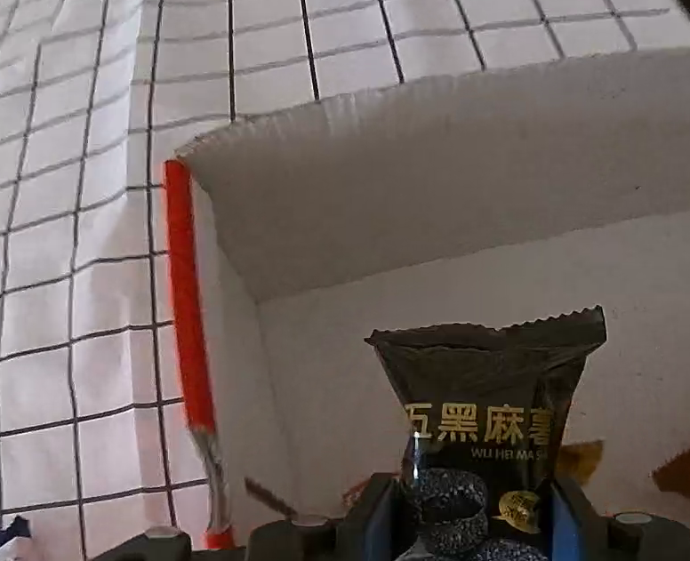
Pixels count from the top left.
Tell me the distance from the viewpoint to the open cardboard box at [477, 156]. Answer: approximately 0.241m
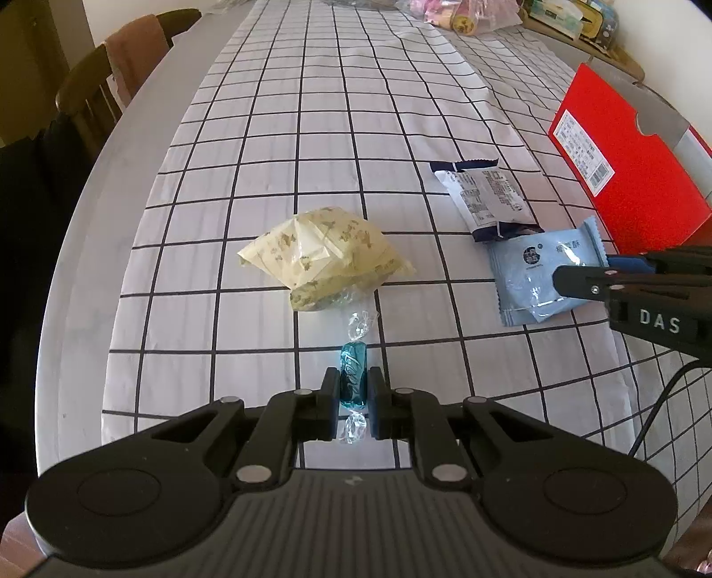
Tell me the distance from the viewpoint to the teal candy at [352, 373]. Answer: approximately 0.141m
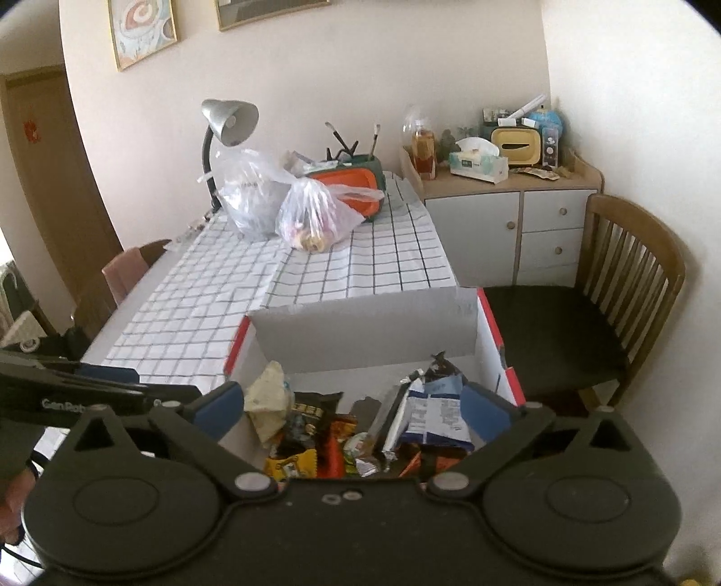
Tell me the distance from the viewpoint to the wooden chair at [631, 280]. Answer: approximately 0.706m
